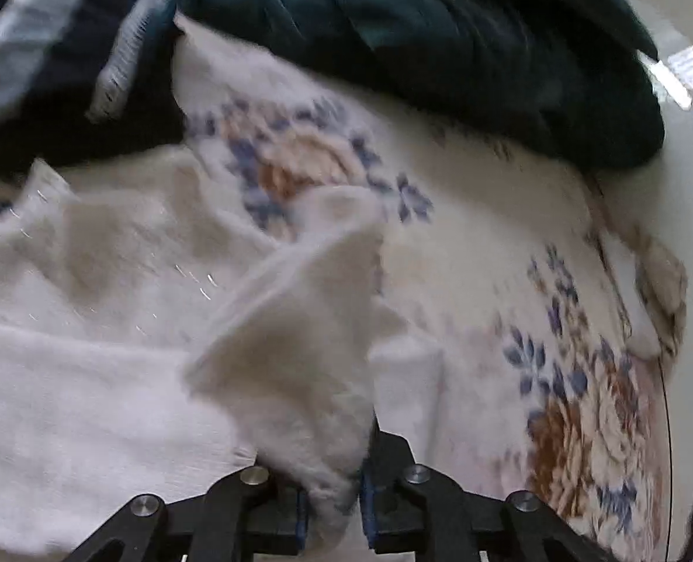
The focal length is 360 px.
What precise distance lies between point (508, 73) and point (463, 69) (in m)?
0.053

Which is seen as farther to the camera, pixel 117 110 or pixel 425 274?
pixel 425 274

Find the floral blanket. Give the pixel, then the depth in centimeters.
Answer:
[587, 440], 29.2 centimeters

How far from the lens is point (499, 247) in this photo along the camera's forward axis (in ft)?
1.101

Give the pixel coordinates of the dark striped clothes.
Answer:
(26, 73)

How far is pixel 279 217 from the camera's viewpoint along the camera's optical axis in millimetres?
246

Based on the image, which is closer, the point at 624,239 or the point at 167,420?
the point at 167,420

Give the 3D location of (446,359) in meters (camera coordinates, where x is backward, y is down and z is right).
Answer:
(-0.250, 0.056, 0.074)

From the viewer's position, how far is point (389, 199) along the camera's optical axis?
0.974 ft

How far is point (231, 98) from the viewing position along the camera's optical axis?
278mm

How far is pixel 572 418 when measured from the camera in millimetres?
292

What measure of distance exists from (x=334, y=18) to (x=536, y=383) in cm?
40.6

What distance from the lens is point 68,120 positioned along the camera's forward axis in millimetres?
172

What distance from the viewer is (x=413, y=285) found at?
268 mm

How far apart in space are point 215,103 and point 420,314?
0.246 m

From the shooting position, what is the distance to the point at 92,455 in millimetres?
136

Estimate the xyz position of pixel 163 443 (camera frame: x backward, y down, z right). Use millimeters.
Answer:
(-156, 85, -96)

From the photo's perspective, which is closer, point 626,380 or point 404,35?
point 404,35

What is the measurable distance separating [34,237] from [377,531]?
25.0 cm
